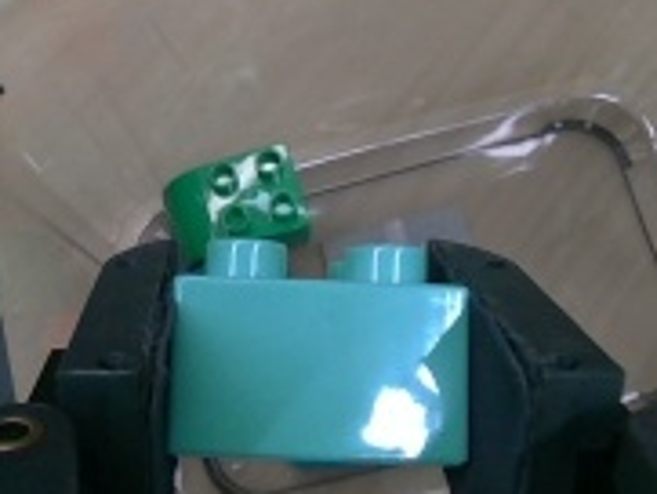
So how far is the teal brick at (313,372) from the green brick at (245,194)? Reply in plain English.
The green brick at (245,194) lies at a distance from the teal brick at (313,372) of about 7.0 in.
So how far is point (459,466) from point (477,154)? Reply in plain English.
Point (477,154) lies at a distance from point (459,466) of about 8.4 in.
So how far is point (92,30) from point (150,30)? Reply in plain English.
Point (150,30) lies at a distance from point (92,30) of about 0.6 in.
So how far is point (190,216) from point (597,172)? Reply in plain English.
Point (597,172) lies at a distance from point (190,216) of about 5.7 in.
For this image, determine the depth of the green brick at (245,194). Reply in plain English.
Relative to the camera, the green brick at (245,194) sits at a depth of 10.4 in.
